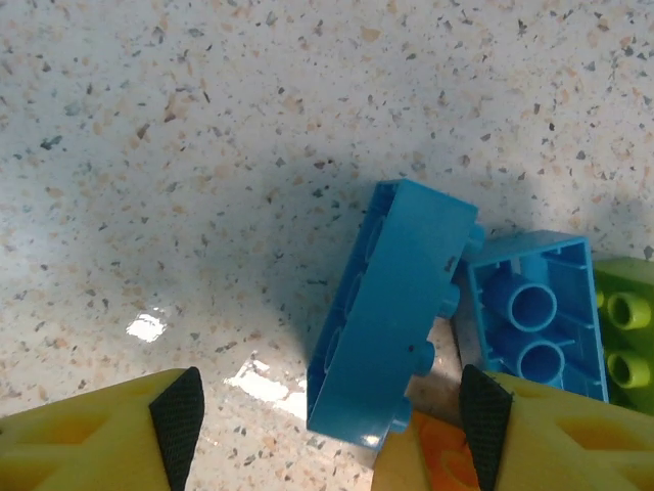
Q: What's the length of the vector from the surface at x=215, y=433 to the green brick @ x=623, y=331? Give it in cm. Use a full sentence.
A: The direct distance between the surface at x=215, y=433 and the green brick @ x=623, y=331 works out to 12 cm.
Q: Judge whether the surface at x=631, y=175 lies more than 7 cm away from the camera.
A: yep
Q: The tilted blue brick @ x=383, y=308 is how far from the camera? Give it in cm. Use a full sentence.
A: In camera coordinates, the tilted blue brick @ x=383, y=308 has a depth of 9 cm.
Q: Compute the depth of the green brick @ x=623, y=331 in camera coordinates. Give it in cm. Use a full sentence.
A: Relative to the camera, the green brick @ x=623, y=331 sits at a depth of 10 cm.
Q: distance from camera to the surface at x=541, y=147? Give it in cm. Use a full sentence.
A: The surface at x=541, y=147 sits 12 cm from the camera.
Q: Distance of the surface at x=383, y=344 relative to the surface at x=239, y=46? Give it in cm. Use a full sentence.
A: A straight line from the surface at x=239, y=46 to the surface at x=383, y=344 would be 9 cm long.
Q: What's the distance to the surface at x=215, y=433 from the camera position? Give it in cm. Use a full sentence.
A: From where the picture was taken, the surface at x=215, y=433 is about 13 cm away.
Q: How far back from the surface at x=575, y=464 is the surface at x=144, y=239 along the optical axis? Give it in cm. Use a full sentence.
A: The surface at x=144, y=239 sits deeper in the scene than the surface at x=575, y=464, by 6 cm.
